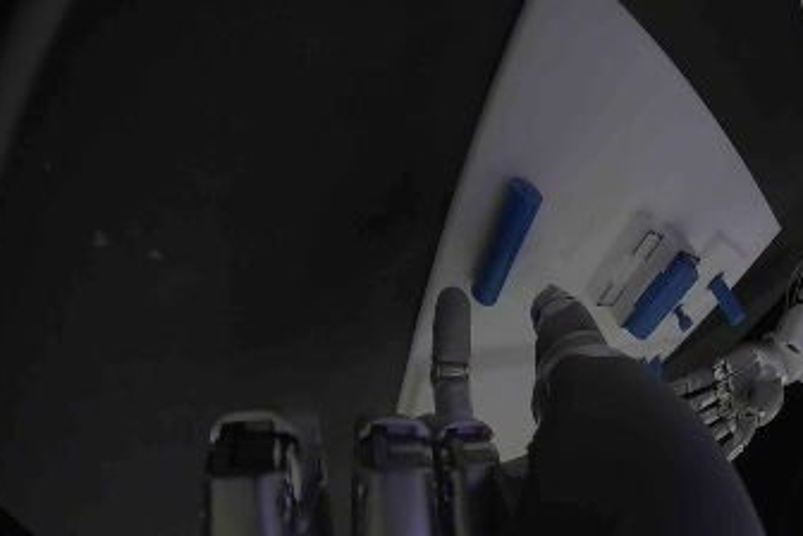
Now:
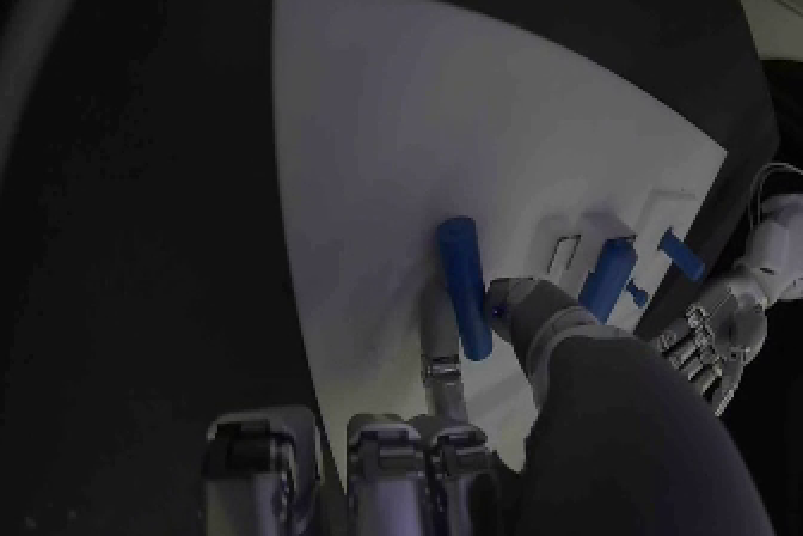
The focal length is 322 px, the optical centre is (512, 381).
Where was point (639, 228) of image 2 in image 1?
[702, 256]
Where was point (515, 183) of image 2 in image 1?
[629, 169]
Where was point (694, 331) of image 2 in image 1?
[717, 383]
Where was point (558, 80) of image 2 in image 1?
[679, 106]
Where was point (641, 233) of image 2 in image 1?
[703, 261]
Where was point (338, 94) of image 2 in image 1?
[550, 33]
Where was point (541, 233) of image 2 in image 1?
[632, 222]
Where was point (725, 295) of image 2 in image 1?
[751, 360]
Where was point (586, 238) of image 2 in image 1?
[666, 241]
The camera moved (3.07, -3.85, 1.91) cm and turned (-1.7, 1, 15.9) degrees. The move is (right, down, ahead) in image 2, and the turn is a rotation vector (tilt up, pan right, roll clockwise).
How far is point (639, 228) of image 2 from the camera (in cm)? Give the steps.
In image 1: (702, 256)
Lens distortion: too large to triangulate
Depth ~ 23.0 cm
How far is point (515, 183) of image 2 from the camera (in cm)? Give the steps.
In image 1: (629, 169)
Lens distortion: too large to triangulate
Depth ~ 12.8 cm
